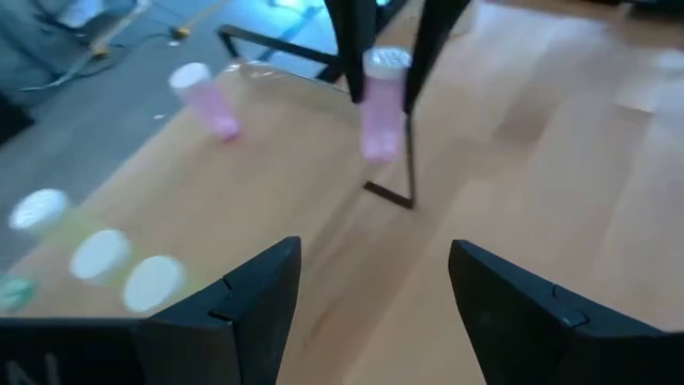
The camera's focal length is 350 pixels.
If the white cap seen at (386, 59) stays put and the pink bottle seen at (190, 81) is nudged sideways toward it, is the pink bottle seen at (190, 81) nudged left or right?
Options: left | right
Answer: right
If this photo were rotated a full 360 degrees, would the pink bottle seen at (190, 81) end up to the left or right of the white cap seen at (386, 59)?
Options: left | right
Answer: left
